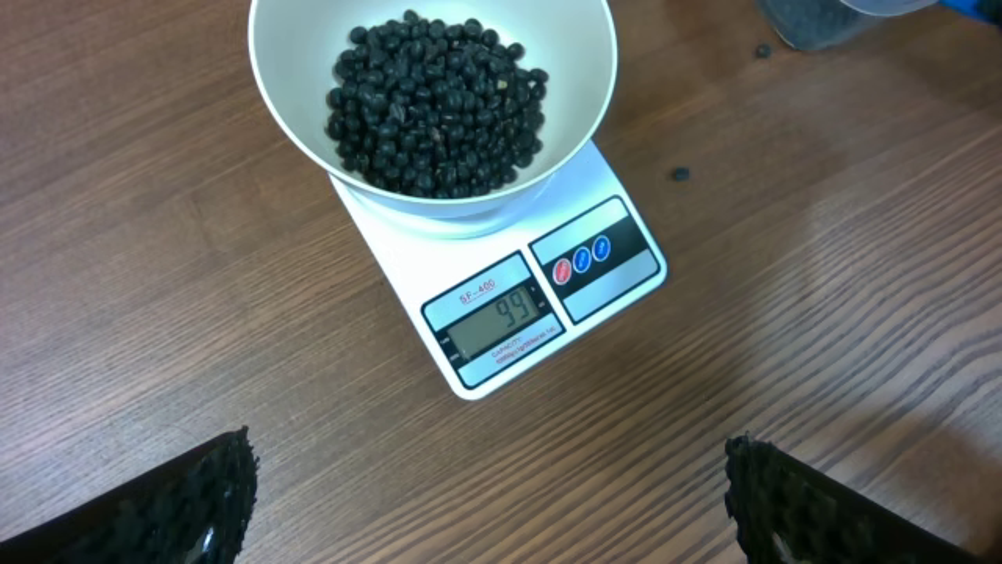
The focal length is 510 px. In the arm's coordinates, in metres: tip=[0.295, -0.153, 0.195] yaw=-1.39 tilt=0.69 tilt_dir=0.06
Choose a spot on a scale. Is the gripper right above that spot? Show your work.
Scale: pixel (512, 276)
Going straight down, the gripper lands at: (464, 422)
Error right in the picture ≈ 0.025 m
Error up in the picture ≈ 0.082 m
Picture right, in the arm's axes = (cos(yaw), sin(yaw)) = (cos(-1.39), sin(-1.39)) = (0.180, -0.984)
Picture up, in the arm's axes = (-sin(yaw), cos(yaw)) = (0.984, 0.180)
Move = error right × picture right + error up × picture up = 0.025 × (0.180, -0.984) + 0.082 × (0.984, 0.180) = (0.085, -0.010) m
Goal = tip + move = (0.295, -0.153) + (0.085, -0.010) = (0.380, -0.163) m
Length of the move = √(0.085² + (-0.010)²) = 0.086 m
Lined up (within 0.02 m)? 0.086 ≥ 0.02, so no
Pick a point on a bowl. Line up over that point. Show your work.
Bowl: pixel (565, 30)
Going straight down, the gripper lands at: (464, 422)
Error right in the picture ≈ 0.048 m
Error up in the picture ≈ 0.206 m
Picture right, in the arm's axes = (cos(yaw), sin(yaw)) = (cos(-1.39), sin(-1.39)) = (0.180, -0.984)
Picture up, in the arm's axes = (-sin(yaw), cos(yaw)) = (0.984, 0.180)
Move = error right × picture right + error up × picture up = 0.048 × (0.180, -0.984) + 0.206 × (0.984, 0.180) = (0.211, -0.010) m
Goal = tip + move = (0.295, -0.153) + (0.211, -0.010) = (0.506, -0.163) m
Length of the move = √(0.211² + (-0.010)²) = 0.211 m
Lined up before the move (within 0.02 m)? 0.211 ≥ 0.02, so no
